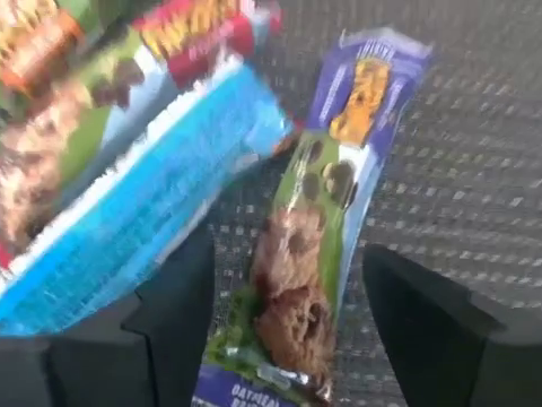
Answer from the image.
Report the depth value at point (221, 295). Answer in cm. 11.8 cm
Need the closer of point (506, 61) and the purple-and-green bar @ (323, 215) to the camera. The purple-and-green bar @ (323, 215)
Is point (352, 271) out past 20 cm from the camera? Nope
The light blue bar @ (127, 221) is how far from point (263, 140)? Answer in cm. 4.6 cm
